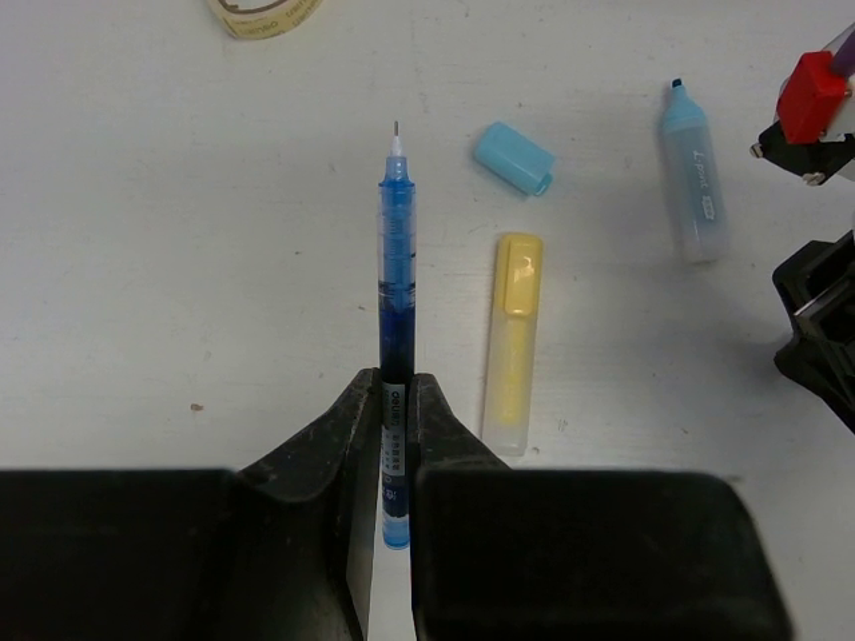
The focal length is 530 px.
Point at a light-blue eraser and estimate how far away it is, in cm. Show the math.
Position in the image: (513, 156)
Edges: (502, 178), (528, 139)
Size in pixels = sqrt((528 - 502)^2 + (178 - 139)^2) = 47 px
True size: about 2.4 cm
Distance = focal length * true size / size in pixels = 530 * 2.4 / 47 = 27.1 cm
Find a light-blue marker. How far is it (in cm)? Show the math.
Position in the image: (696, 171)
Edges: (674, 79), (705, 261)
Size in pixels = sqrt((705 - 674)^2 + (261 - 79)^2) = 185 px
True size: about 10.4 cm
Distance = focal length * true size / size in pixels = 530 * 10.4 / 185 = 29.8 cm
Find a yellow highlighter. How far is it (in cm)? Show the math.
Position in the image: (512, 341)
Edges: (488, 342), (534, 346)
Size in pixels = sqrt((534 - 488)^2 + (346 - 342)^2) = 46 px
True size: about 2.4 cm
Distance = focal length * true size / size in pixels = 530 * 2.4 / 46 = 27.7 cm
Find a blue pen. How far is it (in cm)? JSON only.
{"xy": [396, 267], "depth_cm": 13.0}
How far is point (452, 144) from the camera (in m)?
0.296
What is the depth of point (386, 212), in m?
0.127
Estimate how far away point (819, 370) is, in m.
0.211
